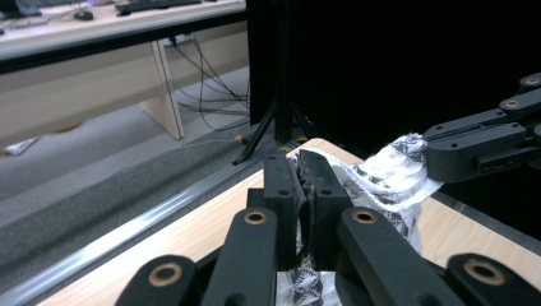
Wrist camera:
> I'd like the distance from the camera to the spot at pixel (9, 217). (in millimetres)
1239 millimetres
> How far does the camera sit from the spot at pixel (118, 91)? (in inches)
53.6 inches
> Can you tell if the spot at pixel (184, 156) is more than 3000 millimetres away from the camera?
no
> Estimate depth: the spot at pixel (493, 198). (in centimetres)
85.7 centimetres
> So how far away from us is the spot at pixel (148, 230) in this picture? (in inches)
47.5 inches
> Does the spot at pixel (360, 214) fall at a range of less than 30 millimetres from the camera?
no
